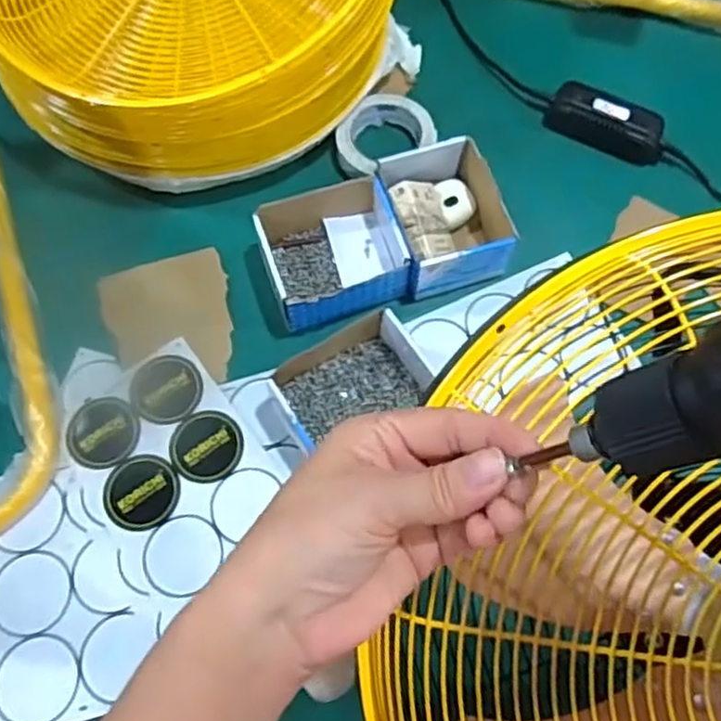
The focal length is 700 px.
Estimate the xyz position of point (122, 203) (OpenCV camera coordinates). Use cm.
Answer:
(-25.4, -16.8, 73.7)

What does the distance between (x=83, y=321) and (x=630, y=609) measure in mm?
548

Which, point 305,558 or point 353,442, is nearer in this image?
point 305,558

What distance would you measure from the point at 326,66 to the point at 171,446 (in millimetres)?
381

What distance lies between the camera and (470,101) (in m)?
0.798

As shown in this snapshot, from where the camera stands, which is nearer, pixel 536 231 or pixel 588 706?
pixel 588 706

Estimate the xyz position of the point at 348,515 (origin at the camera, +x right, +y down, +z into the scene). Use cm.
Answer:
(-0.5, 5.4, 24.9)

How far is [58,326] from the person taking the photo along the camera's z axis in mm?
688

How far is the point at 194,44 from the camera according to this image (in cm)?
66.4

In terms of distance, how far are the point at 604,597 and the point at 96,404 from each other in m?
0.484

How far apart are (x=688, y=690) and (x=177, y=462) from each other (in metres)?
0.448

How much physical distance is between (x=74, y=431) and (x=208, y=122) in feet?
1.034

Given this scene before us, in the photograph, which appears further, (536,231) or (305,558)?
(536,231)

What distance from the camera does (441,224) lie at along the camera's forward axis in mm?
712

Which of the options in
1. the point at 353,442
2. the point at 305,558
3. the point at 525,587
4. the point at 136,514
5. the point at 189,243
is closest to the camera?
the point at 305,558

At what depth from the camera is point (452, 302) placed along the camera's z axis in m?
0.731

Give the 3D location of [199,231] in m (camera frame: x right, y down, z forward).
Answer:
(-0.172, -0.138, 0.738)

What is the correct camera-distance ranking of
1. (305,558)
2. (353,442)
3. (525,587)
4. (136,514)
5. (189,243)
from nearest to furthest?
(305,558) < (353,442) < (525,587) < (136,514) < (189,243)

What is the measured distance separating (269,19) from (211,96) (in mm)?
107

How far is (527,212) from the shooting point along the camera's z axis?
746 mm

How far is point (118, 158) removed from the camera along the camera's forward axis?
2.283 feet

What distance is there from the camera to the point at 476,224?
2.453 feet

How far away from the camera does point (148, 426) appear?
2.171 ft
